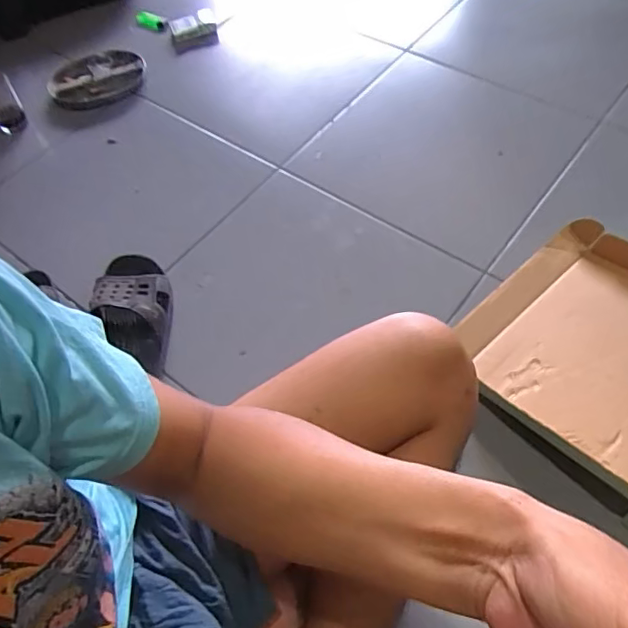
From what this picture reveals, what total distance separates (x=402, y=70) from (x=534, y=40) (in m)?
0.334

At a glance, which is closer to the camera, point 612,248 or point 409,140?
point 612,248

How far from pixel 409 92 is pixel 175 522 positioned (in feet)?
2.836

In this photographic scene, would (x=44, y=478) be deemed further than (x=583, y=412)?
No

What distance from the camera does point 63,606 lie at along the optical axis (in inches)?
14.03

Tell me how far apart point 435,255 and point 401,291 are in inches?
3.24

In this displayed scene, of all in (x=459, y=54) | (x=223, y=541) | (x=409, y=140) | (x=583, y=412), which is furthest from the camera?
(x=459, y=54)

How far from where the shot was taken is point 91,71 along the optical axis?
112.0cm

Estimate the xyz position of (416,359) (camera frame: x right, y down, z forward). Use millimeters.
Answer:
(96, 43, 523)

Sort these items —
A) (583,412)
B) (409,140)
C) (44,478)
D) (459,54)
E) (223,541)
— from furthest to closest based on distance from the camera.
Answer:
1. (459,54)
2. (409,140)
3. (583,412)
4. (223,541)
5. (44,478)

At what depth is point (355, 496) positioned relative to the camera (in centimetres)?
30.4

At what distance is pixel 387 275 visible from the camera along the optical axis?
0.841 meters

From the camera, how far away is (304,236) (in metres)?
0.877

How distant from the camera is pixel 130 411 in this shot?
32.5 cm

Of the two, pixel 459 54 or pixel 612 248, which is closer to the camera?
pixel 612 248

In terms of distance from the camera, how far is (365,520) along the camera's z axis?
0.297 m

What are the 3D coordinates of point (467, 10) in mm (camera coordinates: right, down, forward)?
(332, -656, 1210)

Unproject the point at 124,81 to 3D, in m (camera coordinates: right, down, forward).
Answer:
(-0.372, -0.456, 1.098)

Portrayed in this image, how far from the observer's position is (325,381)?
0.538 metres

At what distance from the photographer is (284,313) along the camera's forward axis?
84.4cm

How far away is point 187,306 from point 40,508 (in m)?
0.579

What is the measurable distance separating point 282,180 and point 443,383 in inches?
21.43

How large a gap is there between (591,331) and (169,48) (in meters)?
0.996
